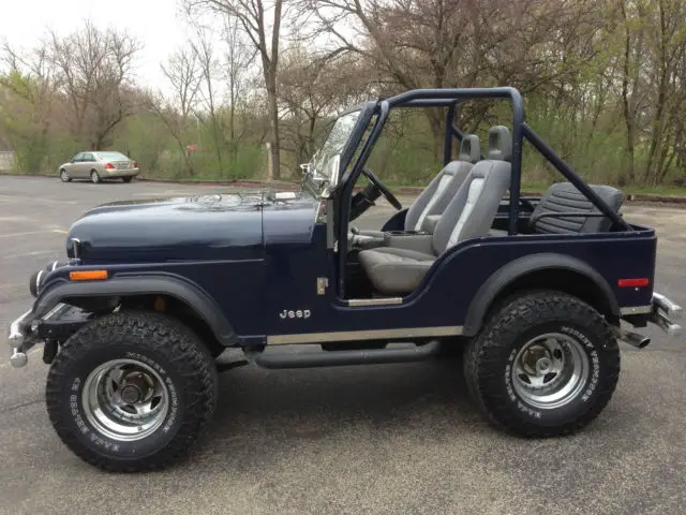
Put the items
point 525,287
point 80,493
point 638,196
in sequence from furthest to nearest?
point 638,196 → point 525,287 → point 80,493

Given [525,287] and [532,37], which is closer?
[525,287]

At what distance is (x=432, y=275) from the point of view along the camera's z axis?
3.05 meters

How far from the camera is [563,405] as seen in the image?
317cm

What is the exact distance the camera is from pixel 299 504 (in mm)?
2623

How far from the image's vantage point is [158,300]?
10.1ft

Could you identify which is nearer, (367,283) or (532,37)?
(367,283)

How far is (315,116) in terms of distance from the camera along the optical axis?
20297mm

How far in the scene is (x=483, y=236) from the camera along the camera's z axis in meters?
3.31

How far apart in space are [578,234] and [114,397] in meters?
2.66

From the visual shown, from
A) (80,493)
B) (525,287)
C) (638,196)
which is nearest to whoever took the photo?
(80,493)

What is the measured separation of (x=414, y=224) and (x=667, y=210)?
10371 mm

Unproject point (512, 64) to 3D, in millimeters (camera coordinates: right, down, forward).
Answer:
(4424, -5010, 14875)

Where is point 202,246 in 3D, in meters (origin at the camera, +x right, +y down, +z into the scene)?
(-0.72, -0.06, 2.92)

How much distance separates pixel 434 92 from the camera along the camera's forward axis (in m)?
3.04

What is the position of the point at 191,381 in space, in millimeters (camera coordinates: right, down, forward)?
(-761, 621, 2867)

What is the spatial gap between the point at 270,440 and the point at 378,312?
96cm

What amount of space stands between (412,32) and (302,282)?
1387cm

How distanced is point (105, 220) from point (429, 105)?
7.12 ft

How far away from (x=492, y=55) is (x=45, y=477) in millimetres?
14970

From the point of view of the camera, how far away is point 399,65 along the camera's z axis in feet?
52.3

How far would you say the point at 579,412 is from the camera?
3156 mm
